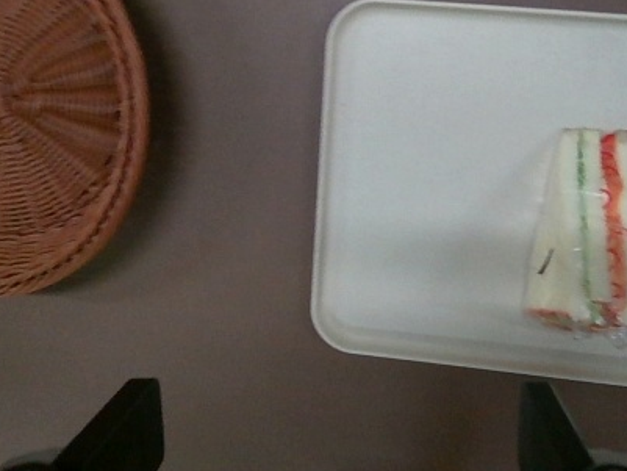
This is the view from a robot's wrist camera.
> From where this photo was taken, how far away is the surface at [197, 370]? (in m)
Roughly 0.527 m.
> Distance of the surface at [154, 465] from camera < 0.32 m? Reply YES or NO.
YES.
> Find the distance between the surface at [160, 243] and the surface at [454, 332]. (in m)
Roughly 0.244 m.
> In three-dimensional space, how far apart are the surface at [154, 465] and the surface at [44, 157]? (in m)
Roughly 0.402 m.
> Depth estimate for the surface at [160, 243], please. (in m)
Roughly 0.507 m.
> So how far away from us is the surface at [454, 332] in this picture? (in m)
Roughly 0.464 m.
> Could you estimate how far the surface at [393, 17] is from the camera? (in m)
Roughly 0.421 m.
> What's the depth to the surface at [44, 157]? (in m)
Roughly 0.499 m.
